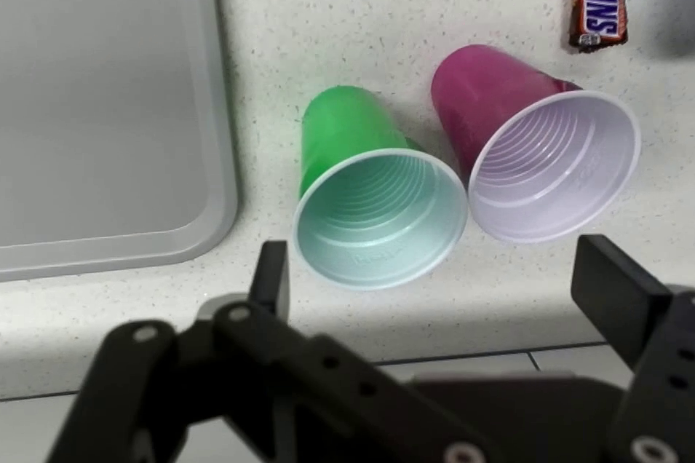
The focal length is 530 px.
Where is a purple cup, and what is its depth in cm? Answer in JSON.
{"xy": [545, 135], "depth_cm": 33.1}
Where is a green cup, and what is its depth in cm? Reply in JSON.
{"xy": [380, 215], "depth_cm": 33.6}
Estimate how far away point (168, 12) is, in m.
0.307
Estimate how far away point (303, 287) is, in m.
0.452
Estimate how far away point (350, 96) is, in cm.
33.3
